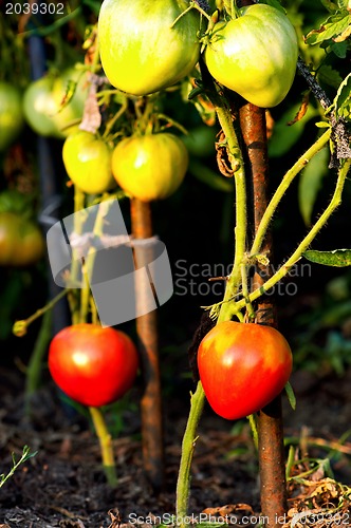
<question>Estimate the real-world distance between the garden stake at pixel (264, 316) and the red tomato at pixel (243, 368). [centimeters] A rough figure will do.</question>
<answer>7 cm.</answer>
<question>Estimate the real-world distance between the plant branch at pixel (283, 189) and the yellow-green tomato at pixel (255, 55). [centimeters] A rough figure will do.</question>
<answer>11 cm.</answer>
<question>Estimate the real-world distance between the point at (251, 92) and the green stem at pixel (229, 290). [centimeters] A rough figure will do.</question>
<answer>16 cm.</answer>
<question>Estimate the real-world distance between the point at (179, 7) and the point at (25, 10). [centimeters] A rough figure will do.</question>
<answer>49 cm.</answer>
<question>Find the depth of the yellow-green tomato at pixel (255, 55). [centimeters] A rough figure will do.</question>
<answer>89 cm.</answer>
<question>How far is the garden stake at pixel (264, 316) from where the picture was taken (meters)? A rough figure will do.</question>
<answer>0.97 m.</answer>
